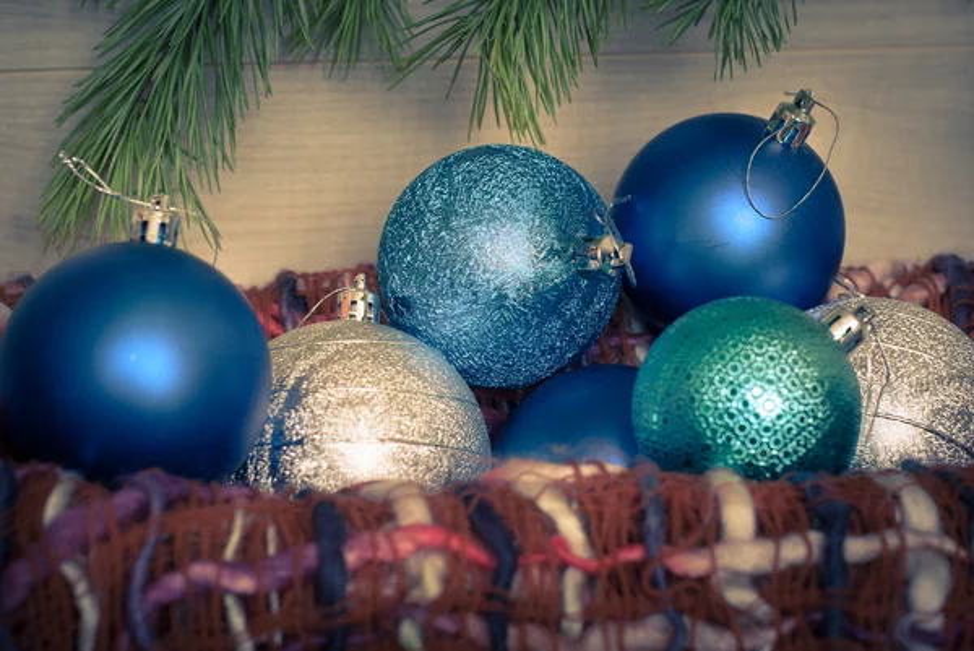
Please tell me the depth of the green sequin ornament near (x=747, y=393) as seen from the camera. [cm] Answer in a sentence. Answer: The range from the camera to the green sequin ornament near (x=747, y=393) is 37.9 centimeters.
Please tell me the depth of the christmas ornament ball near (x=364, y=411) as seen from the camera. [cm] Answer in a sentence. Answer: The range from the camera to the christmas ornament ball near (x=364, y=411) is 40.4 centimeters.
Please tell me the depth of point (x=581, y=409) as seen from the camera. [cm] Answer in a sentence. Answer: The range from the camera to point (x=581, y=409) is 43.5 centimeters.
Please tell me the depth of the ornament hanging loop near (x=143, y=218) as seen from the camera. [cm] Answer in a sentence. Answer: The range from the camera to the ornament hanging loop near (x=143, y=218) is 39.6 centimeters.
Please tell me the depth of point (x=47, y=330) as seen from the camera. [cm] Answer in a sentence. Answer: The range from the camera to point (x=47, y=330) is 36.2 centimeters.
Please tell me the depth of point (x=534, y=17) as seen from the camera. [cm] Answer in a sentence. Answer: The range from the camera to point (x=534, y=17) is 46.9 centimeters.
